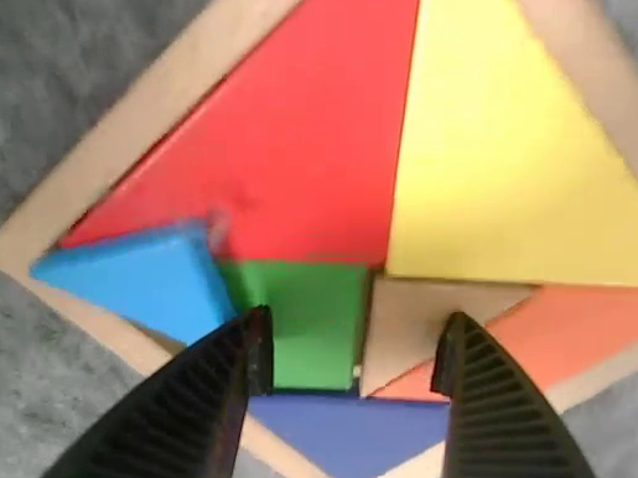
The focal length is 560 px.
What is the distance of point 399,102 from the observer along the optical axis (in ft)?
0.338

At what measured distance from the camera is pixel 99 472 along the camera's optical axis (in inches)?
3.17

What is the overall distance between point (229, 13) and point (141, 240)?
4.9 centimetres

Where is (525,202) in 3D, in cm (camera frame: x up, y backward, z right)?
(0.7, -11.3, 4.2)

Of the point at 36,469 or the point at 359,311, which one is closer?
the point at 359,311

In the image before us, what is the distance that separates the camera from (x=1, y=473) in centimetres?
16.6

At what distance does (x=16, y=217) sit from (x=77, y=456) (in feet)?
0.197

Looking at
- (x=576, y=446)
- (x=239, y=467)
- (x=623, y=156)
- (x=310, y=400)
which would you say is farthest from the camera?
(x=239, y=467)

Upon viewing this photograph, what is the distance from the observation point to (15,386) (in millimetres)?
150

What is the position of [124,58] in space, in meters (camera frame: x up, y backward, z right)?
(0.037, -0.115, -0.040)

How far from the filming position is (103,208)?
0.376 ft

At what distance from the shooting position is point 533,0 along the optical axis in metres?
0.095

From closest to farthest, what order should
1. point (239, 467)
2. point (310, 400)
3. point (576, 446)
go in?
point (576, 446) → point (310, 400) → point (239, 467)

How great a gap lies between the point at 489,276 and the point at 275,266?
4.6cm

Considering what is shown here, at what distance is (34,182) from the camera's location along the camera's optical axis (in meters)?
0.127

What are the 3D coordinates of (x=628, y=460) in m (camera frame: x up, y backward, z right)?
(-0.062, -0.158, 0.087)

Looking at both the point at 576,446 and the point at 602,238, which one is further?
the point at 602,238

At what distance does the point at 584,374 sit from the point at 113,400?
12.1 cm

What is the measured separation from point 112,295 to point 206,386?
3.7 cm

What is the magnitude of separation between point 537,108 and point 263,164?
0.172 feet

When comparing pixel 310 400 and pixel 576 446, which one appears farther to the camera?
pixel 310 400

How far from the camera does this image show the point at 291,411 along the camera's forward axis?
140 mm

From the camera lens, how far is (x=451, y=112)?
0.104m
